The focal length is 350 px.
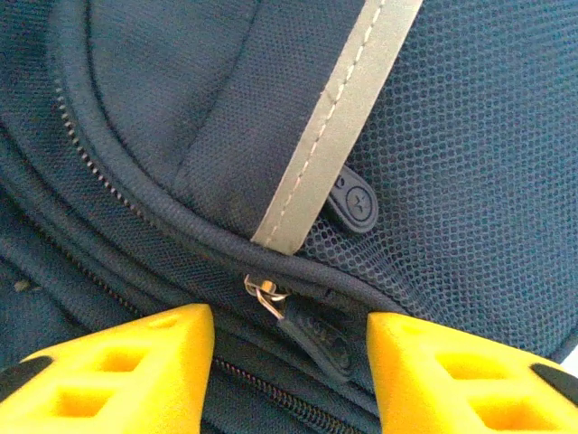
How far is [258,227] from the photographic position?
82 mm

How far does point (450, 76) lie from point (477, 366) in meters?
0.064

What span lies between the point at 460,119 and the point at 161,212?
0.249ft

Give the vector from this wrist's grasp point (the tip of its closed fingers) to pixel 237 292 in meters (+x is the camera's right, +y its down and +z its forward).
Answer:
(-0.015, -0.008, 0.006)

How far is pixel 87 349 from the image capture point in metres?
0.068

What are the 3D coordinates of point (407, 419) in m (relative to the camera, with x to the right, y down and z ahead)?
(0.023, 0.039, 0.067)

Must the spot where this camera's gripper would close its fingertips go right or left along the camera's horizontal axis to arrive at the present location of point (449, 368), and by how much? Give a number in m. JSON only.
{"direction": "right", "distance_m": 0.032}

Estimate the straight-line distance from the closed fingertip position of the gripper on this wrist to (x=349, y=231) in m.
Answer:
0.031

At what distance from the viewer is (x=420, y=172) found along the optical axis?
0.088m

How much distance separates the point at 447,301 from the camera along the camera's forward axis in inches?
3.73

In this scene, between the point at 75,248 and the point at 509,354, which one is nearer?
the point at 509,354

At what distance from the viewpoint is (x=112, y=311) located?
0.103 m

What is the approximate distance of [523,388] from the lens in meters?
0.057

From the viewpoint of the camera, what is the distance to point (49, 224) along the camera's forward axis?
98 mm

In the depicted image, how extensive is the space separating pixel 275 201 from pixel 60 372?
0.052 metres

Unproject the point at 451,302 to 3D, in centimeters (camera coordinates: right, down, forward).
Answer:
(4.5, 2.3, 9.5)

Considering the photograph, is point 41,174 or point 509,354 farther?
point 41,174

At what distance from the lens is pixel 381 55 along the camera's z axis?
7.5 centimetres

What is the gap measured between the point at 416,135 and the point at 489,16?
3.1 cm

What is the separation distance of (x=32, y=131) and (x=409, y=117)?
9.9 centimetres

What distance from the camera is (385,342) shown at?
0.268 feet

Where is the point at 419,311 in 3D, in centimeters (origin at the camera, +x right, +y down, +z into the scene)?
(3.4, 2.5, 9.0)

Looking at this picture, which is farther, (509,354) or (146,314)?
(146,314)

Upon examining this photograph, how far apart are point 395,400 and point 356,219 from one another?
0.041m
